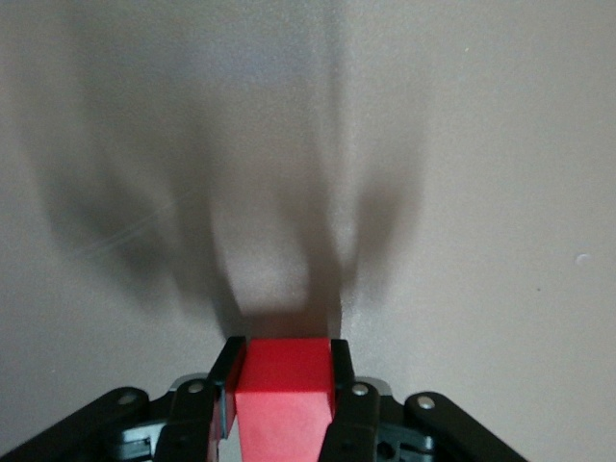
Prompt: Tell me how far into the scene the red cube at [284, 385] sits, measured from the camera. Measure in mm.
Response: The red cube at [284, 385] sits 128mm from the camera.

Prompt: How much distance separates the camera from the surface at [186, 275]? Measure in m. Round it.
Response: The estimated depth of the surface at [186, 275] from the camera is 0.16m.

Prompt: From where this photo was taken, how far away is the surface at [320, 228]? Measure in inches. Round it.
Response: The camera sees the surface at [320, 228] at a depth of 6in.

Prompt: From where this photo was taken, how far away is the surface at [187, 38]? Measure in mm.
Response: From the lens, the surface at [187, 38] is about 124mm away.

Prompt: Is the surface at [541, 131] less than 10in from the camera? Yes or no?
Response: yes

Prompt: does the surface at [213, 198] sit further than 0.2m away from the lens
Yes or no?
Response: no

